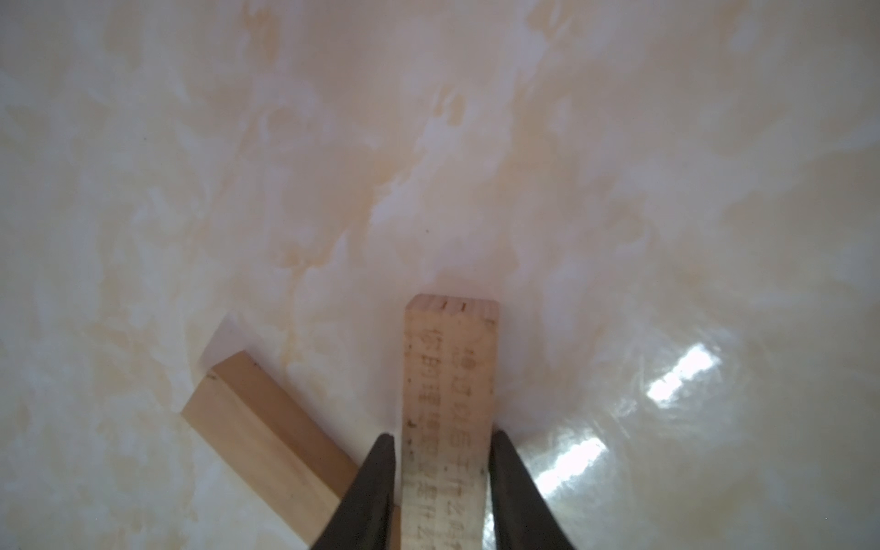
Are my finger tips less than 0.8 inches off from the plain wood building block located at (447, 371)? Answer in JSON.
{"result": false}
